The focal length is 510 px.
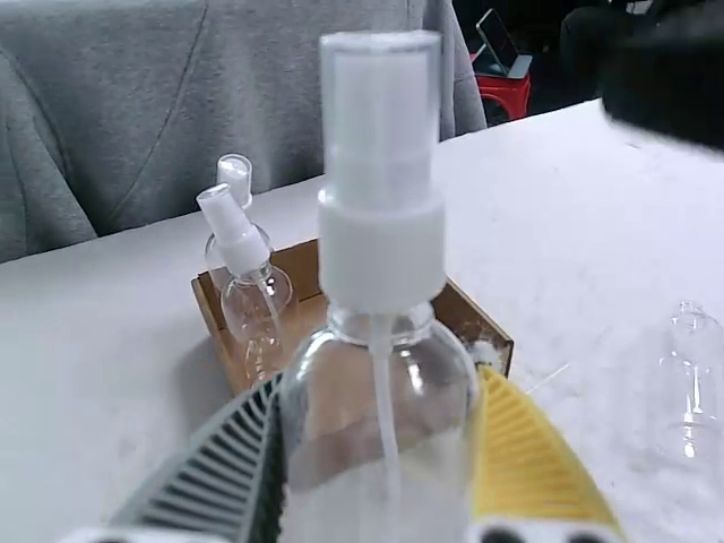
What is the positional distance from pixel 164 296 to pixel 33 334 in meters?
0.10

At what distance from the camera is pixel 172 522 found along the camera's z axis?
0.303 ft

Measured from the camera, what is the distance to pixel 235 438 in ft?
0.38

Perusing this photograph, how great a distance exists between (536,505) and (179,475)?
0.07 m

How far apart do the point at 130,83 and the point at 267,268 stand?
0.27 meters

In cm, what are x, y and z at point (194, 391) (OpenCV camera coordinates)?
(-11.3, 7.9, 34.1)

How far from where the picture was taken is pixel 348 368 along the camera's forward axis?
0.398 feet

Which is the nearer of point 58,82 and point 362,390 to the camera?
point 362,390

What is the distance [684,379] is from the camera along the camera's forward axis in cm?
33.0

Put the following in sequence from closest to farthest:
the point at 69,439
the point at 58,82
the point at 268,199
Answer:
1. the point at 69,439
2. the point at 58,82
3. the point at 268,199

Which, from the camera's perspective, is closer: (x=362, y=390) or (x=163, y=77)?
(x=362, y=390)

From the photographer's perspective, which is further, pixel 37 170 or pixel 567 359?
pixel 37 170

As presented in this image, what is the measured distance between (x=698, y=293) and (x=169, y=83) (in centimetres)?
46.6

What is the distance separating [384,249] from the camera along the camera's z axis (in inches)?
4.07

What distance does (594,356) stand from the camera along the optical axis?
0.35 meters

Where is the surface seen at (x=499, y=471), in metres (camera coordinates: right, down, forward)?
(0.028, 0.041, 0.106)

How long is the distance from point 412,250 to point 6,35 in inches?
17.05

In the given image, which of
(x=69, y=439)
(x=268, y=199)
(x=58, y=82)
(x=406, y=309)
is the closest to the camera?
(x=406, y=309)

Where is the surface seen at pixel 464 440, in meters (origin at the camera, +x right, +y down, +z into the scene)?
(0.025, 0.041, 0.125)

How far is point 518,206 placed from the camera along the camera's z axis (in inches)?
19.68

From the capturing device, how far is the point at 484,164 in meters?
0.57

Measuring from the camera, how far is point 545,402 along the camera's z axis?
0.32 m

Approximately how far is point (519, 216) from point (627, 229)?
9.3cm
